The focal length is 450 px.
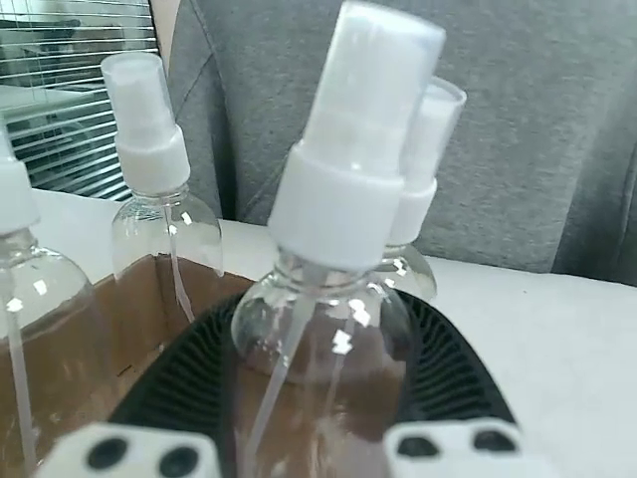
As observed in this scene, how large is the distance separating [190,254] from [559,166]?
0.840ft

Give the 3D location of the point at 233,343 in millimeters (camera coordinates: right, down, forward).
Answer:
(-23, 25, 107)

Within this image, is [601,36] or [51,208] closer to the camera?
[601,36]

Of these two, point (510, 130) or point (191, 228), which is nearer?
point (191, 228)

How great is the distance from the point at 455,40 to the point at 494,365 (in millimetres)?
207

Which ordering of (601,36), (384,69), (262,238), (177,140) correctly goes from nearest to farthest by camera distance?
(384,69)
(177,140)
(601,36)
(262,238)

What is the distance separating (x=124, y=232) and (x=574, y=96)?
27.7 centimetres

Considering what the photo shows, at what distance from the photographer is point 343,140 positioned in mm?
87

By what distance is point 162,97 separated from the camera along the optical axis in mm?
153

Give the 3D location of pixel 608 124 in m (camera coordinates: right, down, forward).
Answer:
(0.184, -0.075, 0.295)

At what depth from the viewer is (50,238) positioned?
1.171ft

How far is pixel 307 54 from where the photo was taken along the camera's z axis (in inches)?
12.89

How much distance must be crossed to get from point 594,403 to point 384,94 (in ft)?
0.782

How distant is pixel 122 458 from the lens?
73mm

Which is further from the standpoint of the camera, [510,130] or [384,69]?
[510,130]

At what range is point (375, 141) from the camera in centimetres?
8.7

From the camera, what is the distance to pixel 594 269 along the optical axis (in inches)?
14.14

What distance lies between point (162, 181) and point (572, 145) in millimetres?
268

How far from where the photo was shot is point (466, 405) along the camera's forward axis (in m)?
0.087

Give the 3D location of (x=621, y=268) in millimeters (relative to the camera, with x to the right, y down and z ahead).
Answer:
(229, 23, 351)

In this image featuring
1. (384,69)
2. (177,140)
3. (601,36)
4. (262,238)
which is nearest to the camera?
(384,69)

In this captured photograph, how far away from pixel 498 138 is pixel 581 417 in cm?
17.9

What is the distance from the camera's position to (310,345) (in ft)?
0.332
